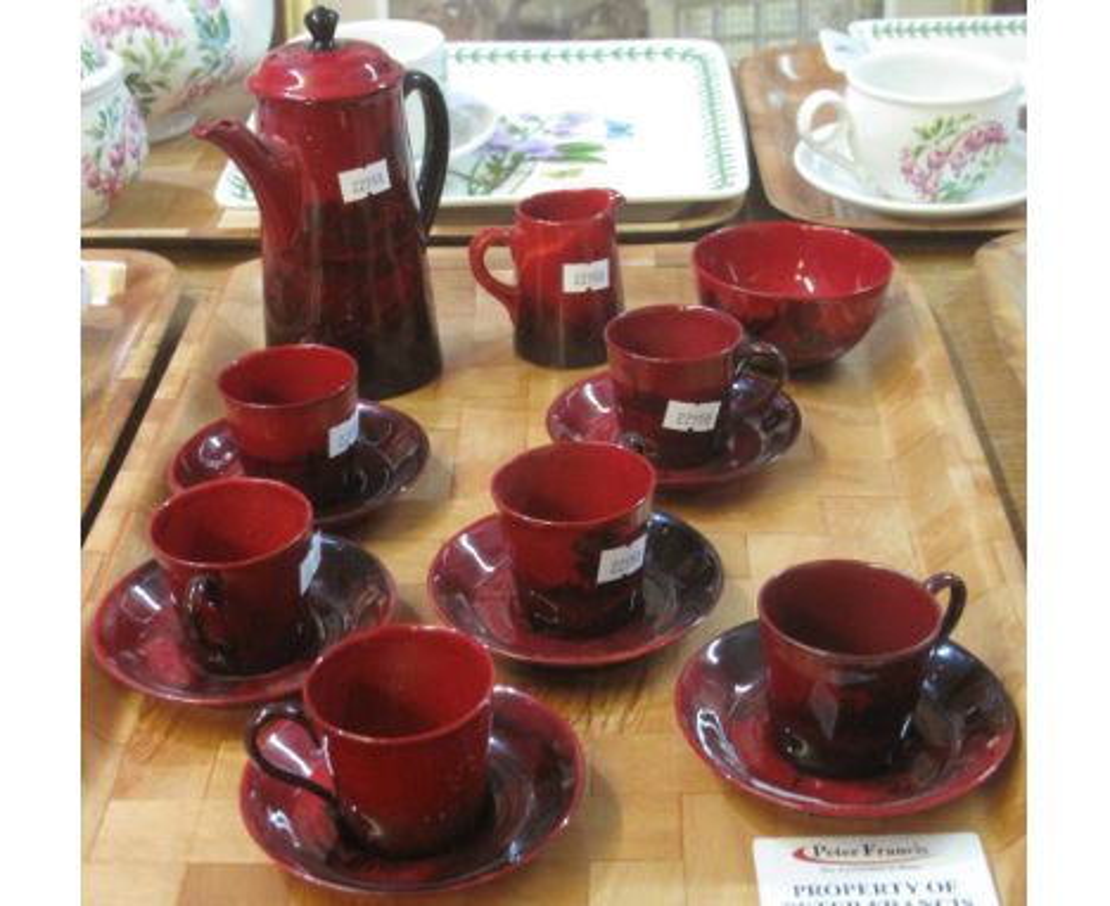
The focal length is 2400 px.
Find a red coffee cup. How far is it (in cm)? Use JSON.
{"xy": [397, 736], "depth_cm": 95.3}
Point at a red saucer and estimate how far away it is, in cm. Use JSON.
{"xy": [475, 859], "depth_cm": 93.4}
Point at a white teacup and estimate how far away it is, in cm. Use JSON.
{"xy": [919, 122], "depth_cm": 135.0}
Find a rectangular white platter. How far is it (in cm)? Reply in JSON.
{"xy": [591, 126], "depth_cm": 150.3}
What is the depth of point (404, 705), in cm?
95.8
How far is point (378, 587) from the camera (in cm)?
105.4
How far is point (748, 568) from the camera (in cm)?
109.5
